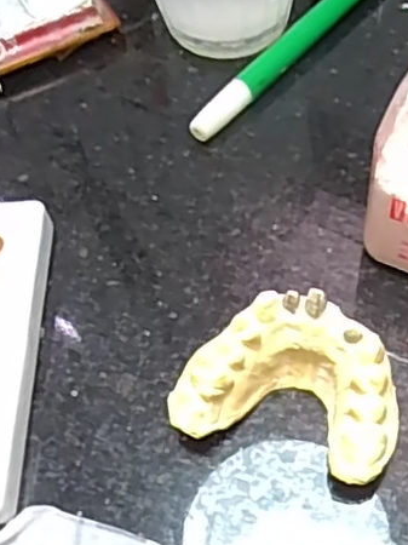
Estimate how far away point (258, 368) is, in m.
0.17
